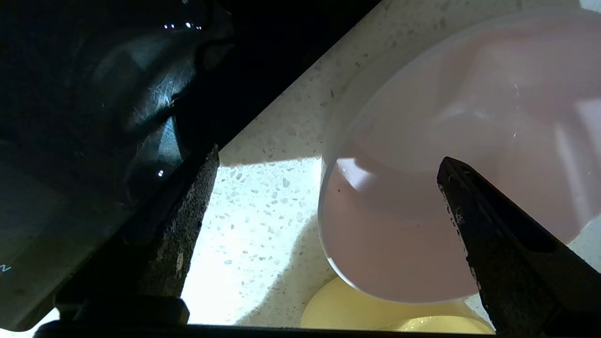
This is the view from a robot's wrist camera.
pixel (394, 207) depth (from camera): 15.7 centimeters
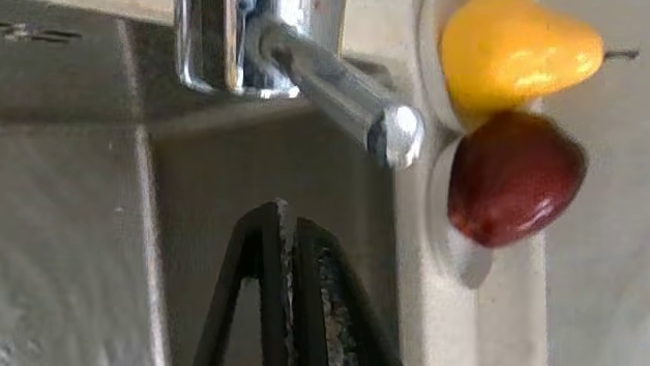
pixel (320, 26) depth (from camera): 19.4 centimeters
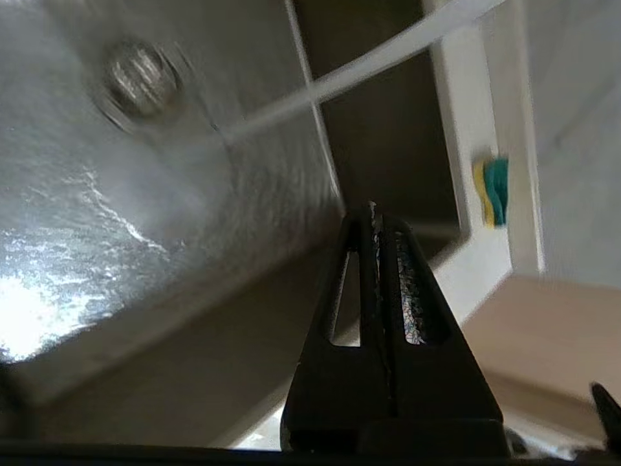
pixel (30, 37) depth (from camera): 41.3 centimeters
